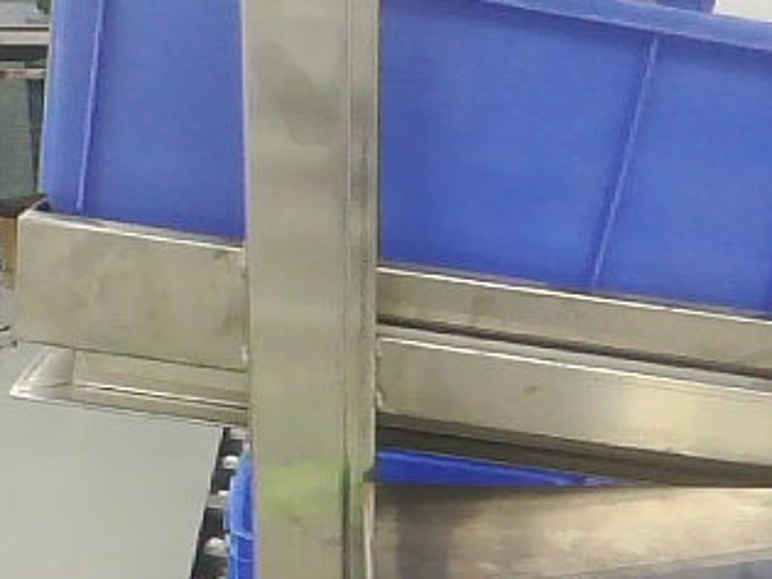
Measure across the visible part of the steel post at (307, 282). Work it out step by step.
True size ≈ 6.2 cm
Edges: (248, 282), (373, 282)
Size in the image = 373 - 248 = 125 px
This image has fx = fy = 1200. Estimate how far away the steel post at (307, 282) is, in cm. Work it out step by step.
Depth = focal length * true size / size in the image = 1200 * 6.2 / 125 = 59.5 cm
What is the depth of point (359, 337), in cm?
59.6
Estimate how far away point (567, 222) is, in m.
0.66
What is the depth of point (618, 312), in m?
0.64
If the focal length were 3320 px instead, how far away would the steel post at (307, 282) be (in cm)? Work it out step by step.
Depth = focal length * true size / size in the image = 3320 * 6.2 / 125 = 164.7 cm
